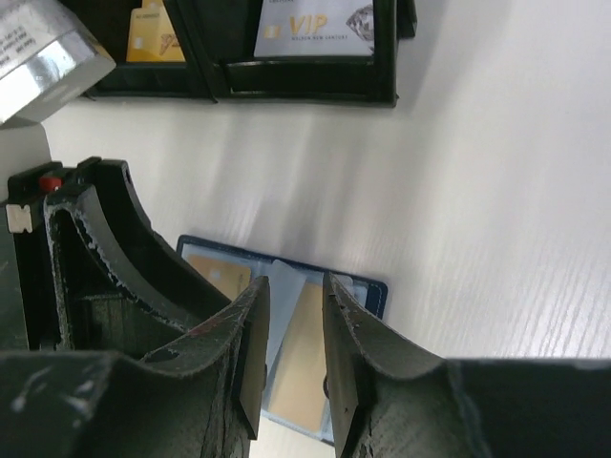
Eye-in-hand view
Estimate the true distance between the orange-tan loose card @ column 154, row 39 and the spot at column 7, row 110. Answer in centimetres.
About 21cm, straight-line.
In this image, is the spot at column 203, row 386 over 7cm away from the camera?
No.
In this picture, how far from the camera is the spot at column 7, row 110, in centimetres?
Estimated at 12cm.
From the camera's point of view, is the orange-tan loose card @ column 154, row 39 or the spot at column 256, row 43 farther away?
The orange-tan loose card @ column 154, row 39 is more distant.
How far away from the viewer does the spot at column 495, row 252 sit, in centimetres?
I'd say 20cm.
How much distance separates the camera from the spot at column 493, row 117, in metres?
0.21m.
